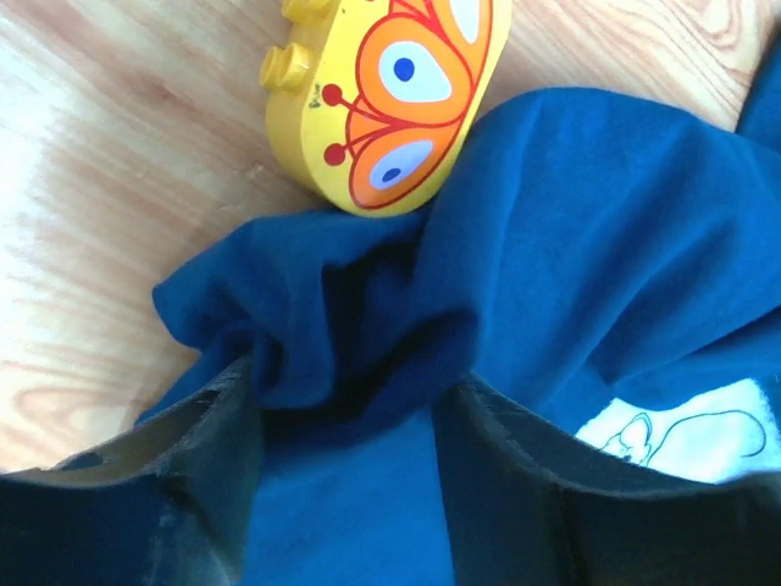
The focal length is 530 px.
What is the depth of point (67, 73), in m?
0.11
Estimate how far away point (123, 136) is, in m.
0.12
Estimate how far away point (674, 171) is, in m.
0.15
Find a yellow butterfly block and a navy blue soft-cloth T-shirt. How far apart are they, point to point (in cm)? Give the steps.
Yellow butterfly block: pixel (376, 78), depth ≈ 10.8 cm
Navy blue soft-cloth T-shirt: pixel (620, 269), depth ≈ 16.1 cm
Offset across the image ≈ 8.5 cm
Depth offset = 16.1 − 10.8 = 5.3 cm
Straight-line distance = √(offset across the image² + depth offset²) = √(8.5² + 5.3²) = 10.0 cm
